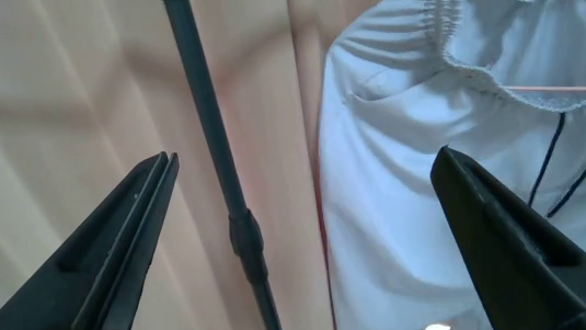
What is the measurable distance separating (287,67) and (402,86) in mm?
138

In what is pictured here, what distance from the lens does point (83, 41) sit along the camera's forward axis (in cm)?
34.8

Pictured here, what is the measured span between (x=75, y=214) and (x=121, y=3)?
0.259 m

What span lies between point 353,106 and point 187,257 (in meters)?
0.331

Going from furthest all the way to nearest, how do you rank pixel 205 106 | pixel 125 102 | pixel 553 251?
1. pixel 125 102
2. pixel 205 106
3. pixel 553 251

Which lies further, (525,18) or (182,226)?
(182,226)

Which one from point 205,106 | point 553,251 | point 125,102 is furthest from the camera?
point 125,102

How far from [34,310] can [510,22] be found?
0.381m

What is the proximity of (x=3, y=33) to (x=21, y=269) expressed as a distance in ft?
0.906

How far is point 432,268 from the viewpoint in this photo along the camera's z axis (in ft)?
1.448

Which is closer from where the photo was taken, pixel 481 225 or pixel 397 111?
pixel 481 225

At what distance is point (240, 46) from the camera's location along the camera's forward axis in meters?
0.413

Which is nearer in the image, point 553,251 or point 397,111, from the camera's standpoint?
point 553,251

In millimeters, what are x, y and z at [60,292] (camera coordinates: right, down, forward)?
(-61, 33, 89)

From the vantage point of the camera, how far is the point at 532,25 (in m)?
0.316

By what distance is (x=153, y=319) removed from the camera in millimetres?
545

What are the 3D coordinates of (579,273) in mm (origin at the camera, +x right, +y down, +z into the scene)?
(78, 30, 99)

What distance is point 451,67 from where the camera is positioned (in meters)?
0.339

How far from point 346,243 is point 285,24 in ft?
0.909

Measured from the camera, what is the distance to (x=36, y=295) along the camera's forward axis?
0.087 metres

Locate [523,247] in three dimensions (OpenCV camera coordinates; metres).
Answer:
(0.068, 0.024, 0.106)

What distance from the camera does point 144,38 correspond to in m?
0.391

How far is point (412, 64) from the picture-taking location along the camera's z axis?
1.124ft
